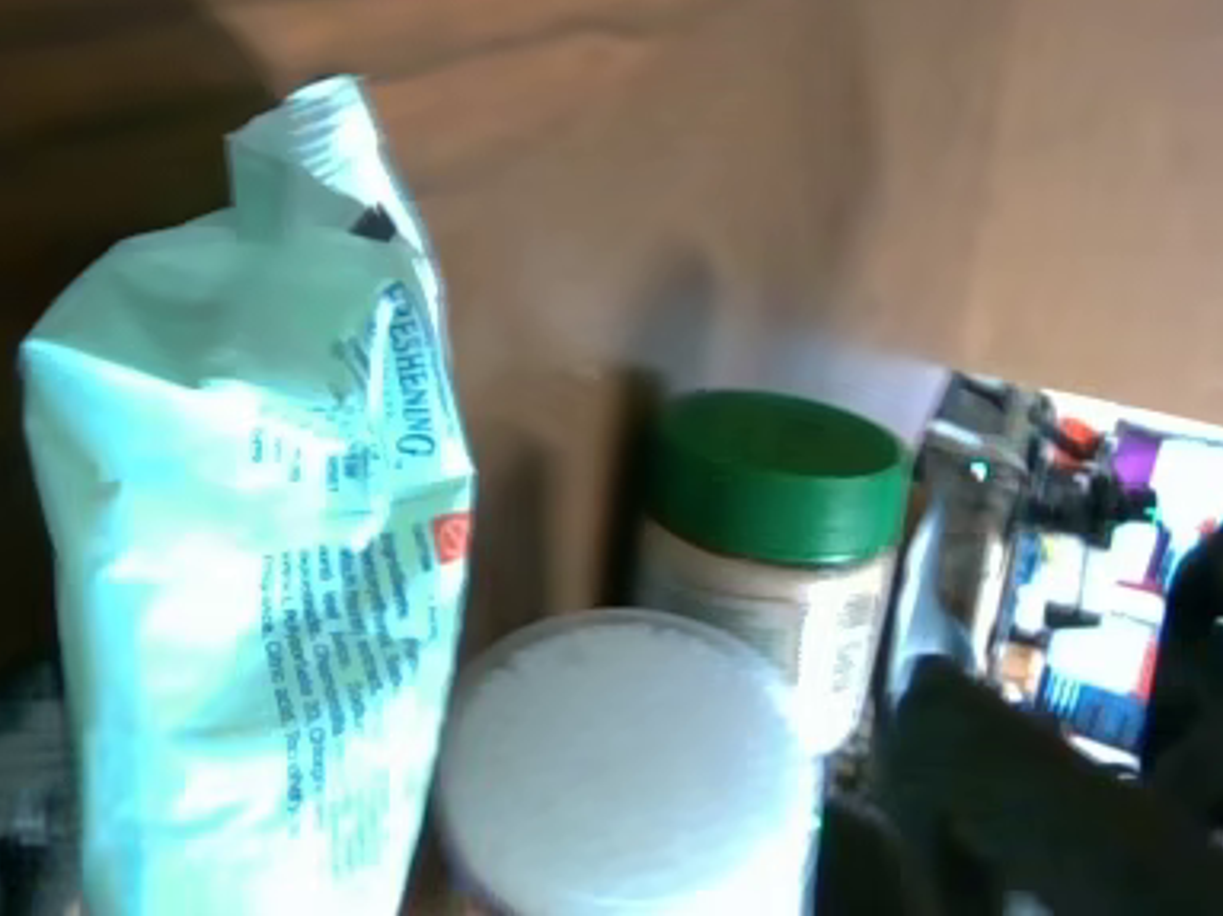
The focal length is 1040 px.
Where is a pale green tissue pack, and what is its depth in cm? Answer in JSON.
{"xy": [241, 400], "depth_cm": 8.1}
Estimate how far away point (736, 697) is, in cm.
20.7
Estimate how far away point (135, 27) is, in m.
0.120
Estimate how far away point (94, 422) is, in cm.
7.8
